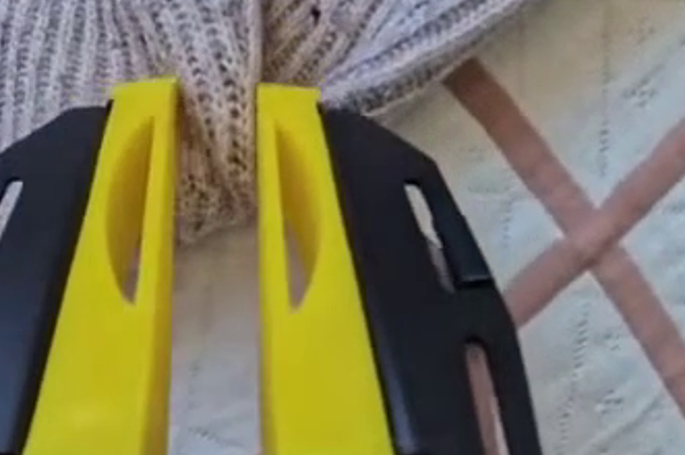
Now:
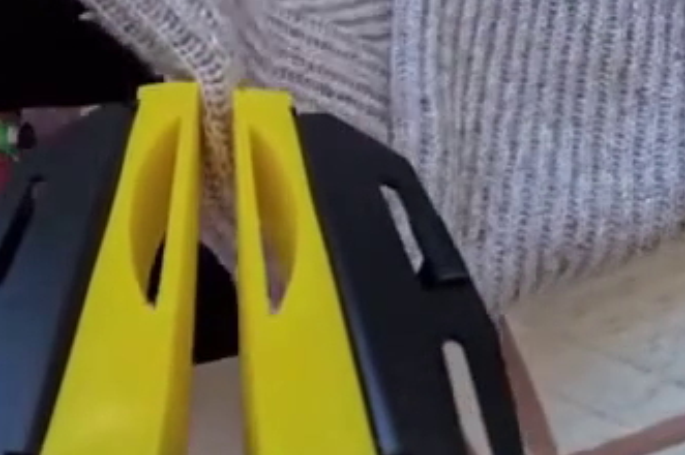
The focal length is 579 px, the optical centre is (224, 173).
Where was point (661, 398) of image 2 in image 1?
[214, 448]
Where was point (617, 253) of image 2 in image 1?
hidden
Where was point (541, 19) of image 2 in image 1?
out of view
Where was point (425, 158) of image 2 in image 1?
out of view
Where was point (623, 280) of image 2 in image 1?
hidden
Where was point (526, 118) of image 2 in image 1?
out of view
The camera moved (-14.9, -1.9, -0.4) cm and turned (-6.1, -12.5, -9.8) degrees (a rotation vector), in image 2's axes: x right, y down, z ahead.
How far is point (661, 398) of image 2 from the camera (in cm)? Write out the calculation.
In image 1: (214, 448)
Lens distortion: too large to triangulate
Depth ≈ 17.9 cm
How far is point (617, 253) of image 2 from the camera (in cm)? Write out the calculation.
In image 1: hidden, so can't triangulate
Depth ≈ 17.7 cm
